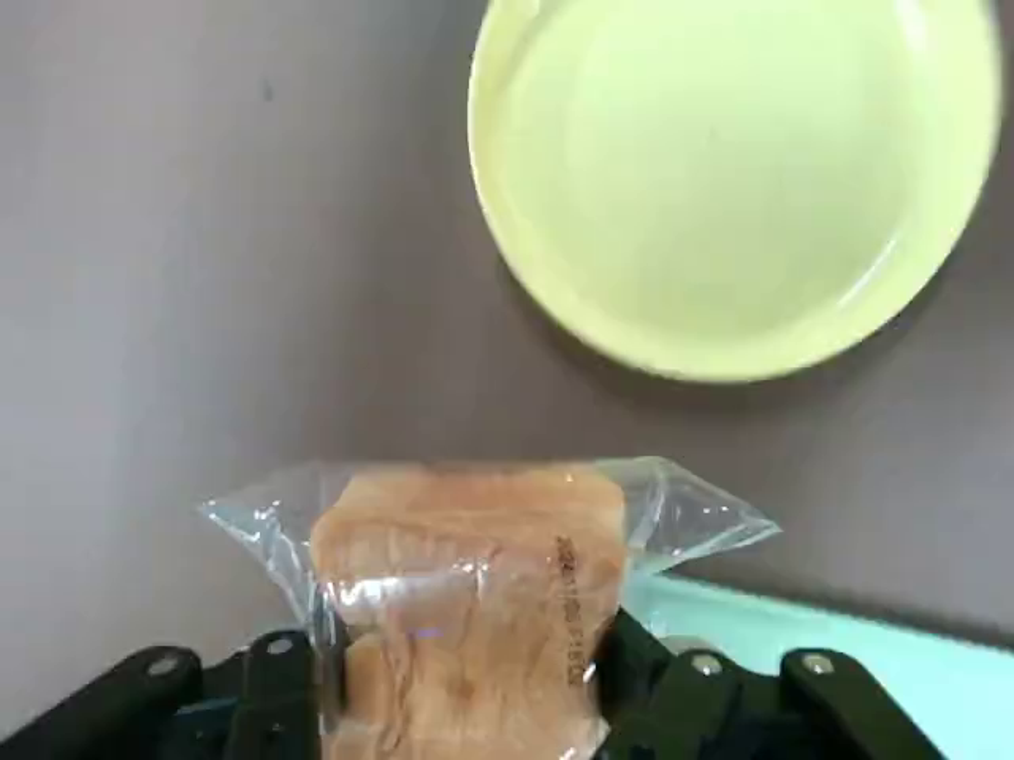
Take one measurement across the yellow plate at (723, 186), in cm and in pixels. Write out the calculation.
True size ≈ 17.8 cm
Edges: (479, 190), (979, 190)
Size in the image = 979 - 479 = 500 px
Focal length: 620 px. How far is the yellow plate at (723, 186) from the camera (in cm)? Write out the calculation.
Depth = focal length × true size / size in the image = 620 × 17.8 / 500 = 22.1 cm
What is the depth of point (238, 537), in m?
0.249
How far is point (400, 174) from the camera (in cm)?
23.8
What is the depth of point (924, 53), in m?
0.221
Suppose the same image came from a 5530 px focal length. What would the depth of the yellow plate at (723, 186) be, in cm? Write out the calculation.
Depth = focal length × true size / size in the image = 5530 × 17.8 / 500 = 196.9 cm
